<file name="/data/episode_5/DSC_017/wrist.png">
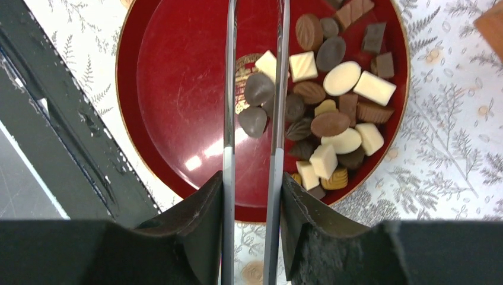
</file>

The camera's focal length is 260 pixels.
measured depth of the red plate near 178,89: 29 cm.
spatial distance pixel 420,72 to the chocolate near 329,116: 11 cm.
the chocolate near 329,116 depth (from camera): 25 cm.
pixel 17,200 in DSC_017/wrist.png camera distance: 35 cm.
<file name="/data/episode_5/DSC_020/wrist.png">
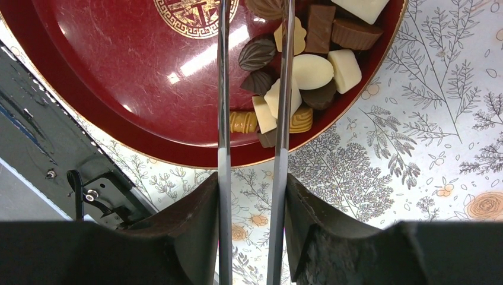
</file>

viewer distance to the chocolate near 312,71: 20 cm.
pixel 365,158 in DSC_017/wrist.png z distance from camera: 27 cm.
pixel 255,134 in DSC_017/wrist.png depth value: 27 cm.
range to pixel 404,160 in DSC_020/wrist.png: 26 cm.
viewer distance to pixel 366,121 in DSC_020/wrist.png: 24 cm.
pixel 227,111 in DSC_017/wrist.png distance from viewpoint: 13 cm.
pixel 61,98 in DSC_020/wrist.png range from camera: 23 cm.
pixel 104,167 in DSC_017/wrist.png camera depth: 33 cm.
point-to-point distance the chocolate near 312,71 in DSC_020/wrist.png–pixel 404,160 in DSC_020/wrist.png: 14 cm.
